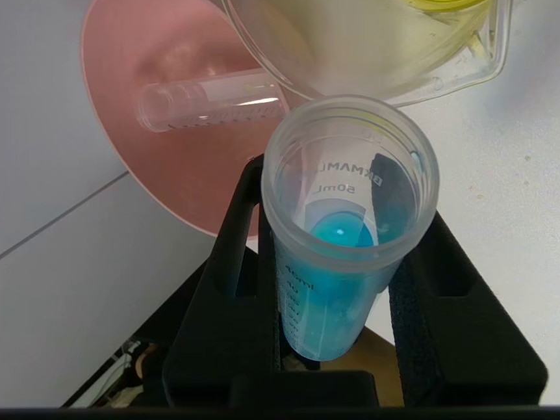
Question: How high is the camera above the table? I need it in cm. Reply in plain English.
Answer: It's 21.1 cm up.

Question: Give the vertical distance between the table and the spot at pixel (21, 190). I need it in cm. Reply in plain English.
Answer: Its height is 9.9 cm.

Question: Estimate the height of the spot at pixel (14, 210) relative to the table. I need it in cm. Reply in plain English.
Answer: It's 10.9 cm up.

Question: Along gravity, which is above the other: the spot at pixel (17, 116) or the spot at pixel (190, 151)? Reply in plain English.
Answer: It's the spot at pixel (17, 116).

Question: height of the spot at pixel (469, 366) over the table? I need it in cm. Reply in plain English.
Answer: It's 16.7 cm up.

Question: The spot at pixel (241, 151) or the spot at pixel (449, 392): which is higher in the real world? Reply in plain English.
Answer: The spot at pixel (449, 392) is higher.

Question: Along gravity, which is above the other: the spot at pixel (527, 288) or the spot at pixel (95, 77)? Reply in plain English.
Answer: The spot at pixel (95, 77) is higher.

